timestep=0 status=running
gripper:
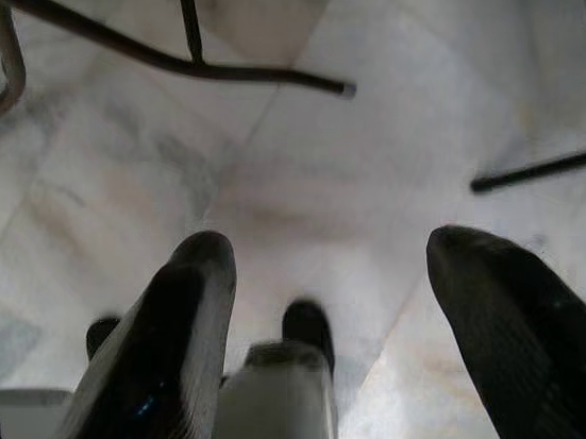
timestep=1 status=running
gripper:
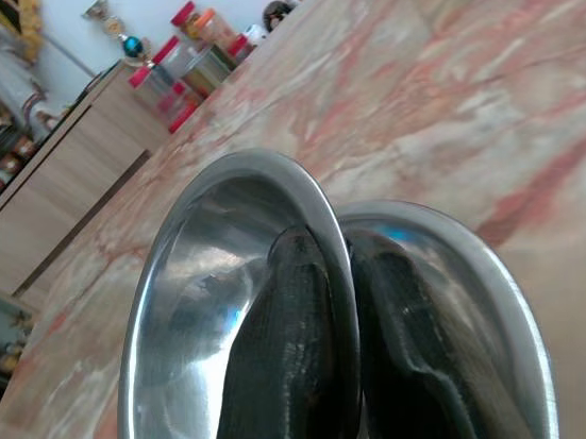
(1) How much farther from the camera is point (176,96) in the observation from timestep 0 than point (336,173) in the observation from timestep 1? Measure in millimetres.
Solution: 368
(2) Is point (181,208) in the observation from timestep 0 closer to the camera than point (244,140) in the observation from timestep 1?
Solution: no
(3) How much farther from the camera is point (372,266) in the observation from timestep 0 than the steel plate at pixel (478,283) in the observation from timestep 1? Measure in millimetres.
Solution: 524
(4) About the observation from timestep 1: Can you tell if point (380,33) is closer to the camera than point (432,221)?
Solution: no
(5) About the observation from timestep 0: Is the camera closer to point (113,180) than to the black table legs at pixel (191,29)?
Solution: no
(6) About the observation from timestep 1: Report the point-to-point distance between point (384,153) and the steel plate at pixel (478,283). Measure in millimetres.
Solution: 180
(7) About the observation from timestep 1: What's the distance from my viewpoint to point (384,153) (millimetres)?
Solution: 296
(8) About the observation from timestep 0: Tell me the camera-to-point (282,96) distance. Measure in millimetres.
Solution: 683
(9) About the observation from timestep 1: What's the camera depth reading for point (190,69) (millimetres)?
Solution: 1227
